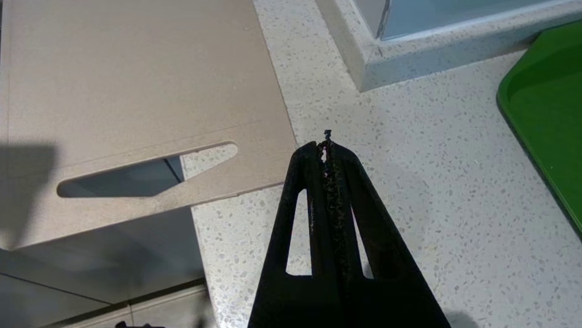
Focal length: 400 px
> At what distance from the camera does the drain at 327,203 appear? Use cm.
I can't see the drain here.
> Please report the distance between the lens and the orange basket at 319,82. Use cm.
I can't answer that: there isn't an orange basket in the photo.
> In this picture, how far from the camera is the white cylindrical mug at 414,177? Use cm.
I don't see a white cylindrical mug.
